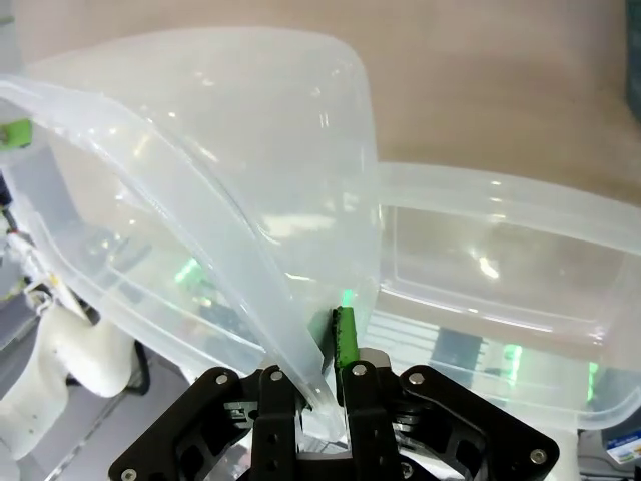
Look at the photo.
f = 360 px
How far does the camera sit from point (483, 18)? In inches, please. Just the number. 8.0
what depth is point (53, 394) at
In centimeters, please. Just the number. 55.1
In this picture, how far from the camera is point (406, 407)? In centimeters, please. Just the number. 9.9
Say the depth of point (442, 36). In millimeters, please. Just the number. 226
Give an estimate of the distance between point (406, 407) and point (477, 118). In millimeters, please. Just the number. 233
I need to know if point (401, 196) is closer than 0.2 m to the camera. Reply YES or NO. NO
